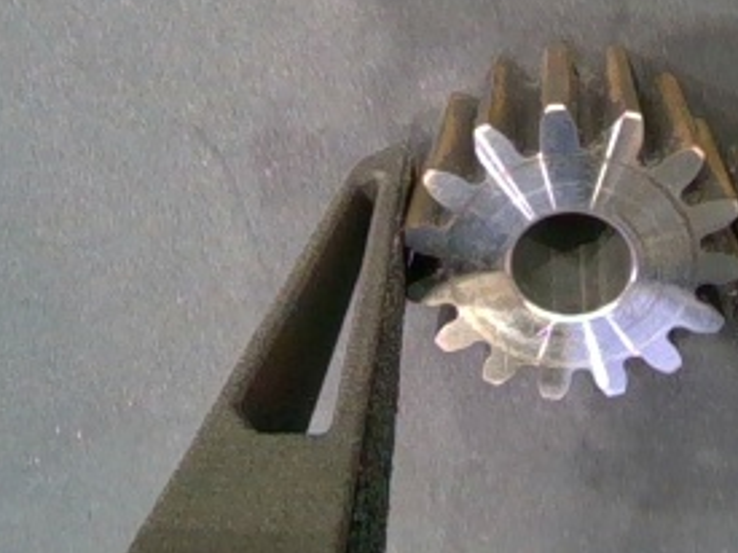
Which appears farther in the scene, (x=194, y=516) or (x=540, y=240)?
(x=540, y=240)

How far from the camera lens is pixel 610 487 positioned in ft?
0.513

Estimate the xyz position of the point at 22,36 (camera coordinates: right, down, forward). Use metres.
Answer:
(-0.049, -0.035, 0.131)

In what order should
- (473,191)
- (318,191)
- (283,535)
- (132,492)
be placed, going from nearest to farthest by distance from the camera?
(283,535) < (473,191) < (318,191) < (132,492)

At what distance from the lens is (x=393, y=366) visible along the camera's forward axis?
0.326ft

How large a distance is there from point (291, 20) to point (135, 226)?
0.145 ft

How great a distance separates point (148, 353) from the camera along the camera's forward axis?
15.8cm

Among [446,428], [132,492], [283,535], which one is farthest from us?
[132,492]

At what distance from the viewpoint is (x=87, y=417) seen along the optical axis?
16.9 cm

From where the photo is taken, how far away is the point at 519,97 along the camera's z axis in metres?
0.114

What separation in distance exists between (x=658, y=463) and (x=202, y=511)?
0.102 metres

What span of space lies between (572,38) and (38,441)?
0.123 meters

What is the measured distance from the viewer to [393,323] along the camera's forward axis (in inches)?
3.93

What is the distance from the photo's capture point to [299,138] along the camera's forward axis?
13.1 centimetres

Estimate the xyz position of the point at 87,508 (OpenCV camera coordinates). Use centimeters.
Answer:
(-5.4, 4.5, 18.2)

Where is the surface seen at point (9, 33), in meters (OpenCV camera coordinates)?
(-0.051, -0.035, 0.131)

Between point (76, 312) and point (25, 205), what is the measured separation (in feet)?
0.068

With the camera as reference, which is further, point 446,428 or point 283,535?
point 446,428

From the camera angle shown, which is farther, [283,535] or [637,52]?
[637,52]

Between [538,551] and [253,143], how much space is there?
0.095 meters

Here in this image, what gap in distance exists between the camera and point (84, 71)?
0.132m

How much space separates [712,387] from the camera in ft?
0.462

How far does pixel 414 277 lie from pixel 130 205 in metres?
0.054
